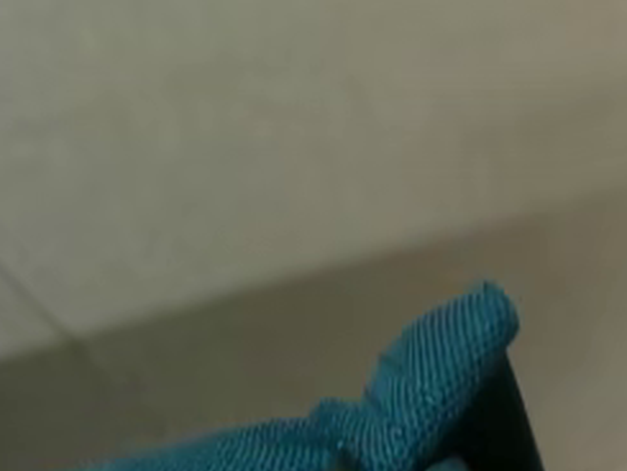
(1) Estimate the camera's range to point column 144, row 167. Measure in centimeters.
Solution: 35.6 centimeters
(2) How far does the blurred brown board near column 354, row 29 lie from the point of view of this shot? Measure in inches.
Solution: 12.1 inches
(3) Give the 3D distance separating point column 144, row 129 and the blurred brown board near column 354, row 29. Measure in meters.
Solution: 0.096 meters
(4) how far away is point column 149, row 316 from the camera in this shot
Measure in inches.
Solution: 16.8 inches
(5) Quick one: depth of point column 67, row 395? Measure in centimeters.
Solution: 47.3 centimeters
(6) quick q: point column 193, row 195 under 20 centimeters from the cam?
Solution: No
